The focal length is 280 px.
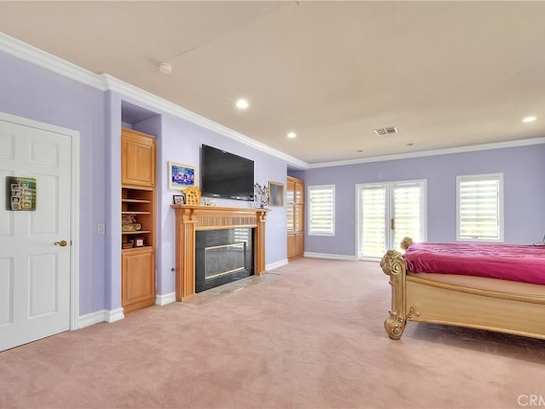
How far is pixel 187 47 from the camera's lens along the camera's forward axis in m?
2.51

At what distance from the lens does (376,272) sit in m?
5.83

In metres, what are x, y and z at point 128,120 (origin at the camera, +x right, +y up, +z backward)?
(-2.03, 1.19, -4.01)

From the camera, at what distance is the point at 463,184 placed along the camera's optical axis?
20.0 ft

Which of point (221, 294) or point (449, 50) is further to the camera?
point (221, 294)

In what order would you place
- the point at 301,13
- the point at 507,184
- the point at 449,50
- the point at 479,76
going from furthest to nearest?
the point at 507,184
the point at 479,76
the point at 449,50
the point at 301,13

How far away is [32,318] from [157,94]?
271 centimetres

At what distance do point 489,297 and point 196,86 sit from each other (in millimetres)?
3632

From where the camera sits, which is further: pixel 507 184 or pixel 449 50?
pixel 507 184

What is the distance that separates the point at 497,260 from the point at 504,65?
187 cm

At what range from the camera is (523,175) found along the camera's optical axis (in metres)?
5.52

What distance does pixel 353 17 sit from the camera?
2081 millimetres

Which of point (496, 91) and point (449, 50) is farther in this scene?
point (496, 91)

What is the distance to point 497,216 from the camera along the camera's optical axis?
18.8ft

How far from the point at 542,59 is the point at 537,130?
3.06 meters

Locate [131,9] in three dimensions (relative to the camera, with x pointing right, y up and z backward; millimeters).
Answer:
(-1011, 1403, -2039)

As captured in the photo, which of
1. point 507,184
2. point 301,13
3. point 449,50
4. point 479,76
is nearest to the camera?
point 301,13

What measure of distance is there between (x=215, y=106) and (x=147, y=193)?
4.92 ft

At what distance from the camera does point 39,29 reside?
2318 mm

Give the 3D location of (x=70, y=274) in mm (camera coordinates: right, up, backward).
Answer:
(-2065, -716, -2905)

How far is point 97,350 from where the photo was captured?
2.47 meters

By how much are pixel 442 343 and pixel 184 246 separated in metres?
3.17

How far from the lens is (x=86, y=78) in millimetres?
3032
